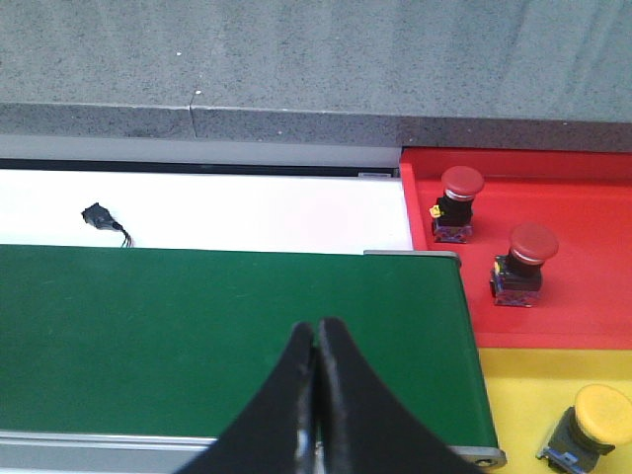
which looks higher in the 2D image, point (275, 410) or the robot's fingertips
the robot's fingertips
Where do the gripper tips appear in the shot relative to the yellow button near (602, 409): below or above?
above
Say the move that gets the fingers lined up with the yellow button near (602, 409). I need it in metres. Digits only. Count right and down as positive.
0.175, 0.139
